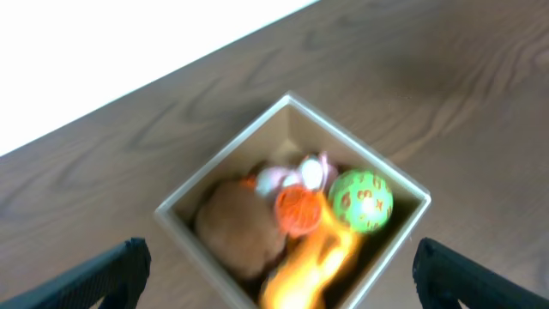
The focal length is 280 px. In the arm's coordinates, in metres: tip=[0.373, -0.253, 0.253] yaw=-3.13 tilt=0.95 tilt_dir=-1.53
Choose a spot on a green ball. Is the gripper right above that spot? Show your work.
Green ball: at (362, 200)
Where the gripper would land: (281, 284)
Error right in the image ≈ 0.079 m
Error up in the image ≈ 0.074 m
Image right, in the arm's axes = (cos(yaw), sin(yaw)) = (cos(-3.13), sin(-3.13)) = (-1.000, -0.012)
Image up, in the arm's axes = (-sin(yaw), cos(yaw)) = (0.012, -1.000)
Move = error right · image right + error up · image up = 0.079 · (-1.000, -0.012) + 0.074 · (0.012, -1.000) = (-0.078, -0.075) m
Target = tip + move = (0.373, -0.253) + (-0.078, -0.075) = (0.295, -0.328) m
Distance to move = √((-0.078)² + (-0.075)²) = 0.108 m
Lined up (within 0.02 m)? 0.108 ≥ 0.02, so no
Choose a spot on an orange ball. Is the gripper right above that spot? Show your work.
Orange ball: at (297, 211)
Where the gripper would land: (281, 284)
Error right in the image ≈ 0.017 m
Error up in the image ≈ 0.070 m
Image right, in the arm's axes = (cos(yaw), sin(yaw)) = (cos(-3.13), sin(-3.13)) = (-1.000, -0.012)
Image up, in the arm's axes = (-sin(yaw), cos(yaw)) = (0.012, -1.000)
Move = error right · image right + error up · image up = 0.017 · (-1.000, -0.012) + 0.070 · (0.012, -1.000) = (-0.016, -0.070) m
Target = tip + move = (0.373, -0.253) + (-0.016, -0.070) = (0.357, -0.323) m
Distance to move = √((-0.016)² + (-0.070)²) = 0.072 m
Lined up (within 0.02 m)? 0.072 ≥ 0.02, so no
